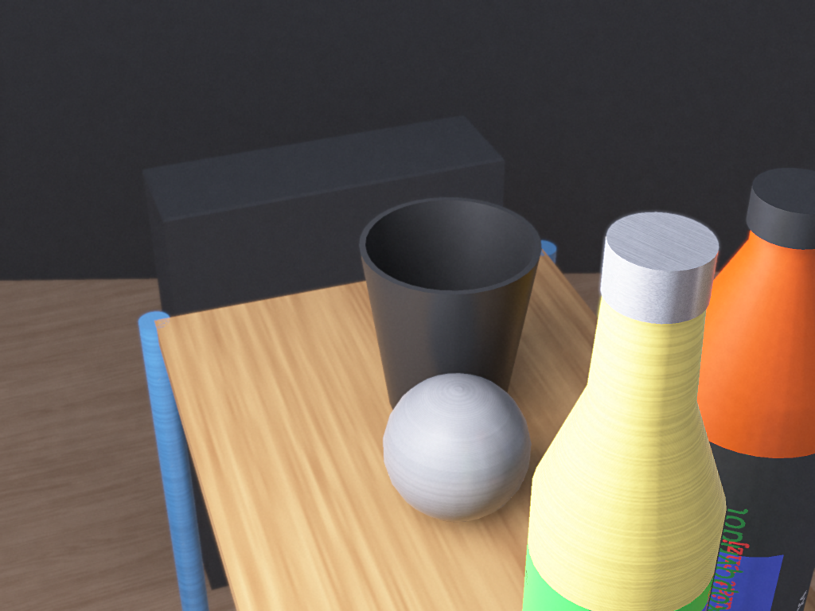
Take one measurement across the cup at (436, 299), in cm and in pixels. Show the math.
Actual size: about 7.7 cm
Endpoints: (371, 309), (533, 285)
Size in the image = sqrt((533 - 371)^2 + (309 - 285)^2) = 164 px
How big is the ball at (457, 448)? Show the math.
Actual size: about 6.5 cm
Endpoints: (457, 373), (457, 521)
Size in the image = 521 - 373 = 148 px
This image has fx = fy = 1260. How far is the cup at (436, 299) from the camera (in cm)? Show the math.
Distance from the camera = focal length * actual size / size in the image = 1260 * 7.7 / 164 = 59.2 cm
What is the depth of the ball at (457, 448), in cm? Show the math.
Distance from the camera = focal length * actual size / size in the image = 1260 * 6.5 / 148 = 55.3 cm
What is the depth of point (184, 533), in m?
0.790
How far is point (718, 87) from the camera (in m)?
3.115
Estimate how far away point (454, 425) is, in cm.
53.8
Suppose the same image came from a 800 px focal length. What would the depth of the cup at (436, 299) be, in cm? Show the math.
Distance from the camera = focal length * actual size / size in the image = 800 * 7.7 / 164 = 37.6 cm
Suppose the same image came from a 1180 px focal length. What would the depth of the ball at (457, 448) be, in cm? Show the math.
Distance from the camera = focal length * actual size / size in the image = 1180 * 6.5 / 148 = 51.8 cm
